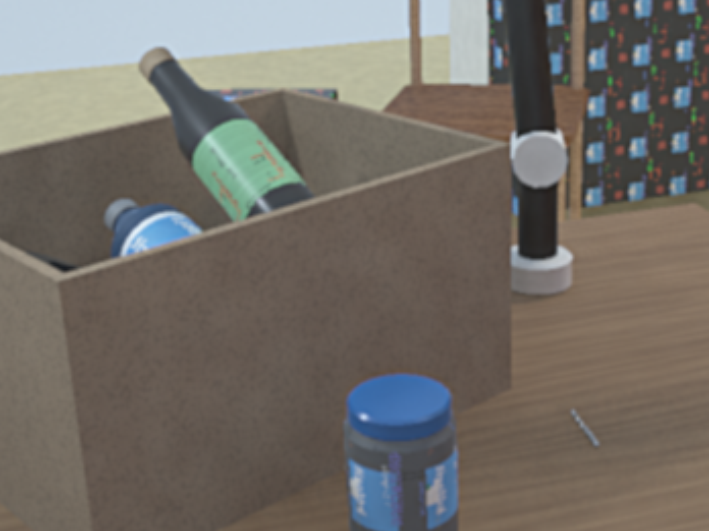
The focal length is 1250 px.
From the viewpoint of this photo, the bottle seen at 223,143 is 0.957 metres away.
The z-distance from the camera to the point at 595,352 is 1.135 metres.
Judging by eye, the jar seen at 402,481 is 0.783 metres from the camera.
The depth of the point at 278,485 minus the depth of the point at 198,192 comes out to -0.244 metres.
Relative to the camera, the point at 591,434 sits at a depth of 0.990 metres.
